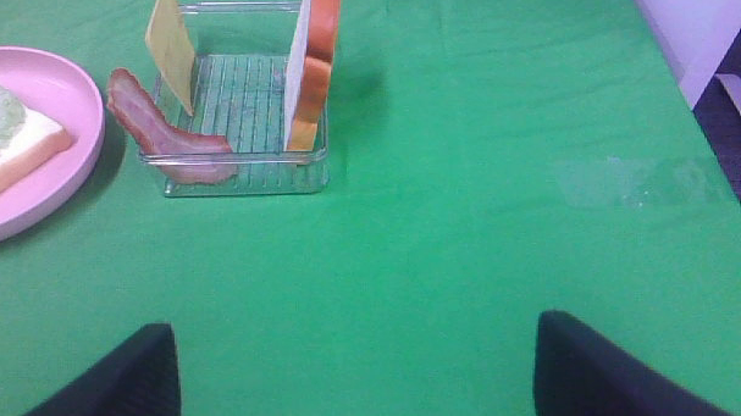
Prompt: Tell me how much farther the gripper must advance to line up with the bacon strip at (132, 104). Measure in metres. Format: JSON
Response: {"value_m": 0.318}

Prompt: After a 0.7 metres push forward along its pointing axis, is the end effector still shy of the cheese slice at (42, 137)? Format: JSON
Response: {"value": false}

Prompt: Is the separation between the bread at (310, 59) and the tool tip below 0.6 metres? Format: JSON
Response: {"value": true}

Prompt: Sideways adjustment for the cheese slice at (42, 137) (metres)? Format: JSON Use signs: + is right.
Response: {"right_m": -0.227}

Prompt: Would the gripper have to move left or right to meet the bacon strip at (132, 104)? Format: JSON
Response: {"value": "left"}

